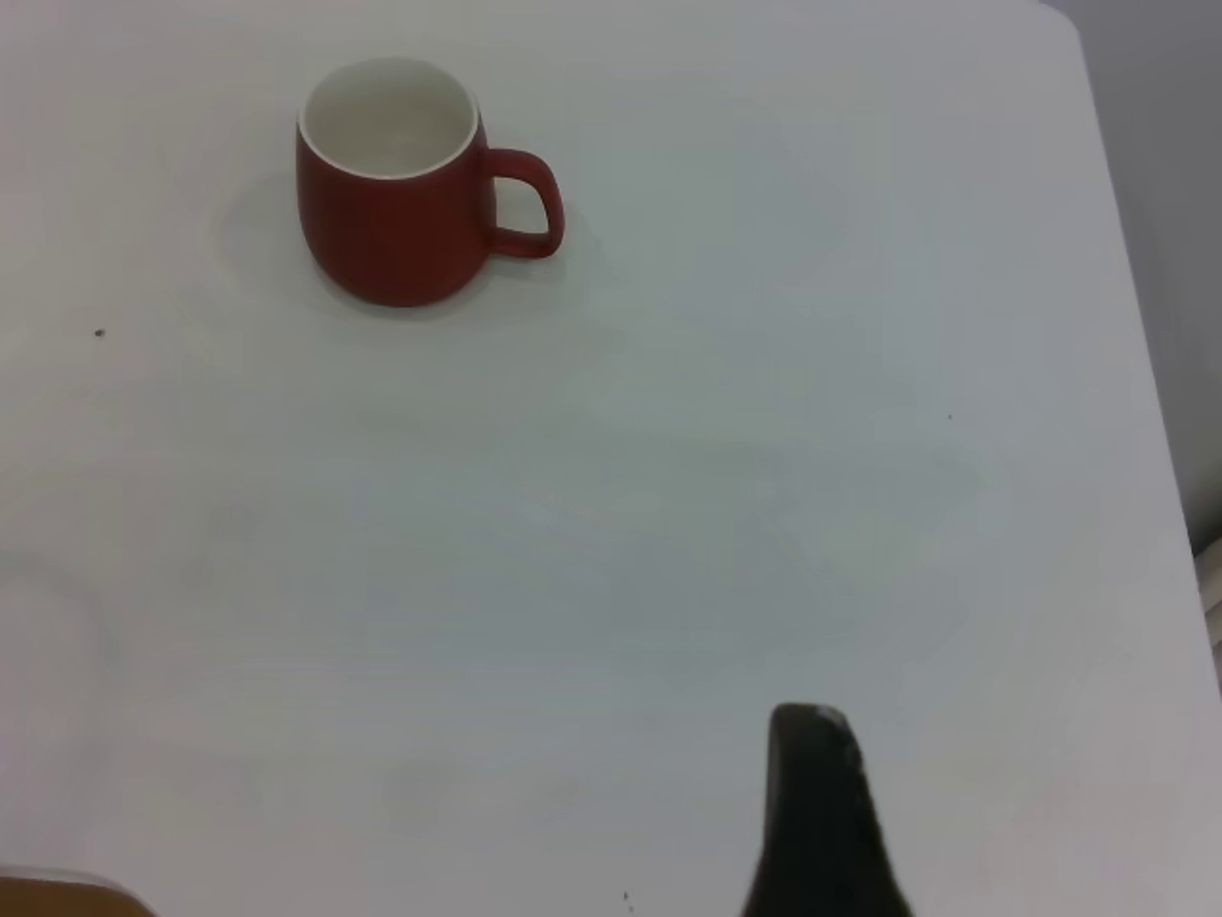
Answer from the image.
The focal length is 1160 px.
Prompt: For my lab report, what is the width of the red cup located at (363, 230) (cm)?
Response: 9.5 cm

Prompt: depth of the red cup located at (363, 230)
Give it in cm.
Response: 52.5 cm

